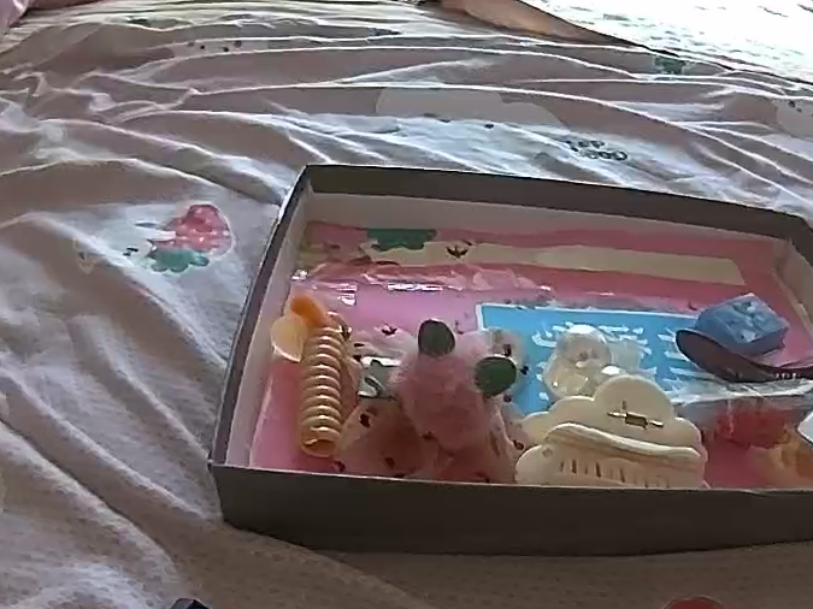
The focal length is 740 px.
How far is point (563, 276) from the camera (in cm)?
39.7
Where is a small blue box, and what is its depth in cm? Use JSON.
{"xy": [744, 321], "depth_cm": 34.7}
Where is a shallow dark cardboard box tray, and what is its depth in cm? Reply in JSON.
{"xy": [295, 506], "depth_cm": 23.0}
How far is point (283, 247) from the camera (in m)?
0.340
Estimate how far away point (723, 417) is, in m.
0.290
